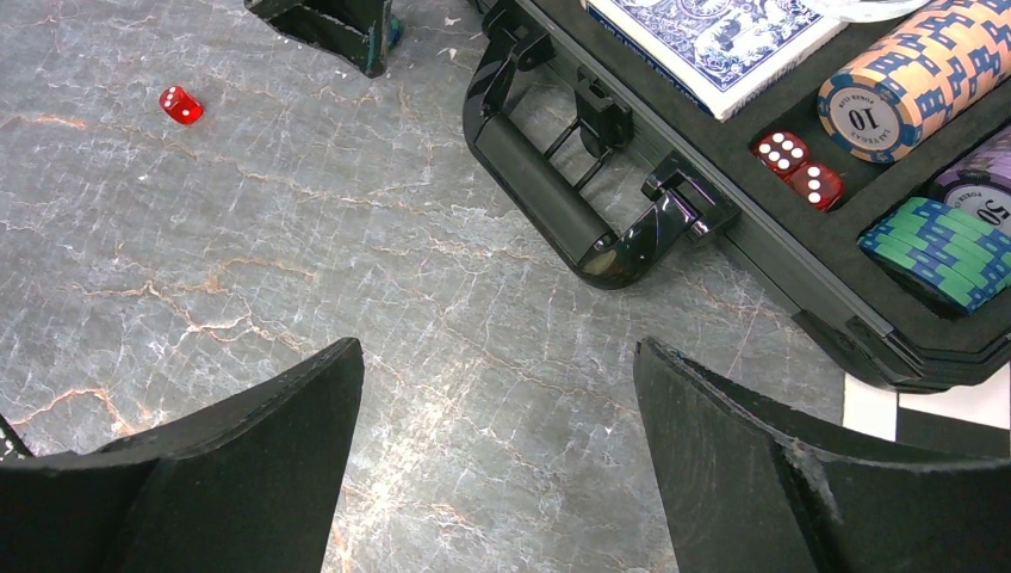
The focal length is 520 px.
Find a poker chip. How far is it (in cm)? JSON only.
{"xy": [935, 65], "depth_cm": 17.2}
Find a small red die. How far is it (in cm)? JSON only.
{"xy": [180, 106], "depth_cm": 33.3}
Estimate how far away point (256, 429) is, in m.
0.084
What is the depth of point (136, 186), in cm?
33.8
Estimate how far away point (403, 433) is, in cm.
24.7
